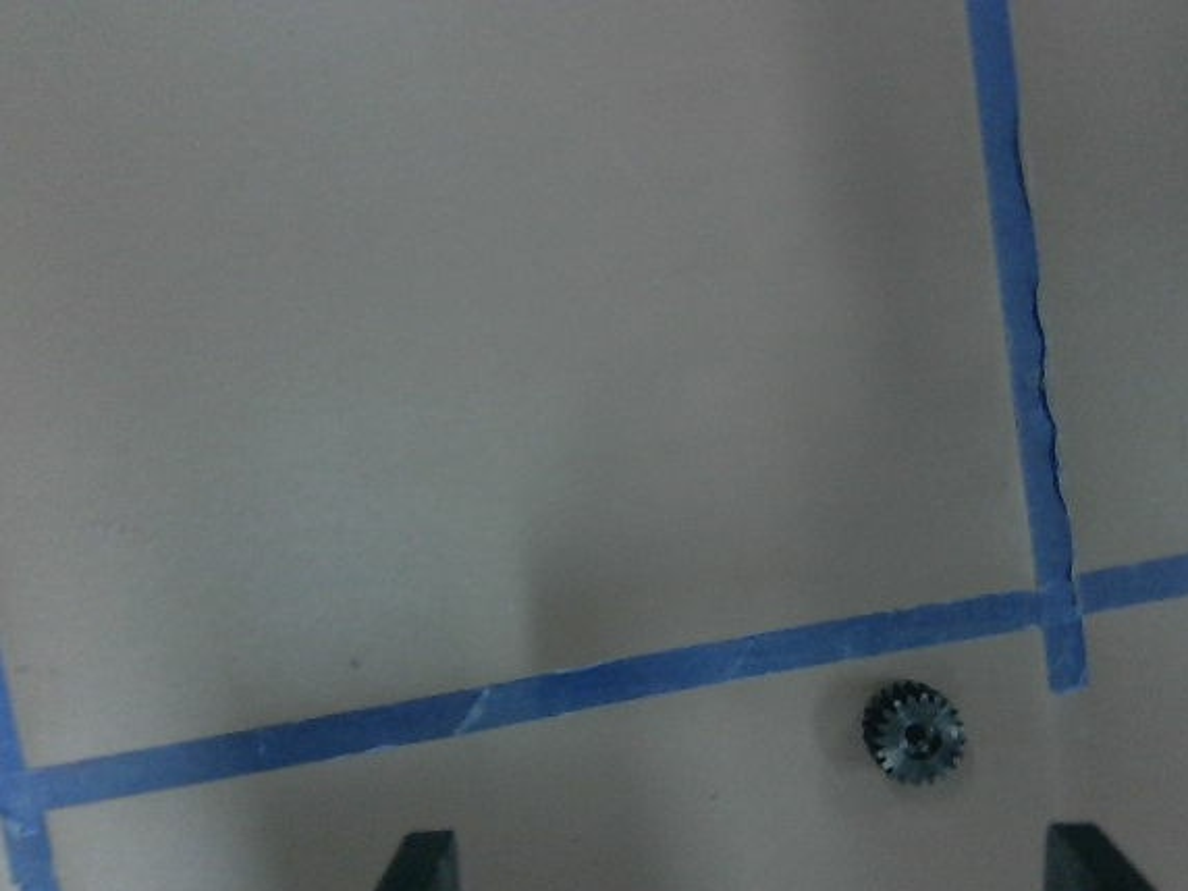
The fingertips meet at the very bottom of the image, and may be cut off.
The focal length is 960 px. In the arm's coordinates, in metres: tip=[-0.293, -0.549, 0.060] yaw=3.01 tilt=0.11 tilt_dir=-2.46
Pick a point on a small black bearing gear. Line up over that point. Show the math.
Small black bearing gear: at (910, 721)
Spot straight below the gripper: (704, 740)
Error right in the picture ≈ 0.047 m
Error up in the picture ≈ 0.004 m
Picture right, in the arm's axes = (cos(yaw), sin(yaw)) = (cos(3.01), sin(3.01)) = (-0.991, 0.131)
Picture up, in the arm's axes = (-sin(yaw), cos(yaw)) = (-0.131, -0.991)
Move = error right · picture right + error up · picture up = 0.047 · (-0.991, 0.131) + 0.004 · (-0.131, -0.991) = (-0.047, 0.002) m
Goal = tip + move = (-0.293, -0.549) + (-0.047, 0.002) = (-0.340, -0.547) m
Length of the move = √((-0.047)² + 0.002²) = 0.047 m
Lined up already (within 0.02 m)? 0.047 ≥ 0.02, so no
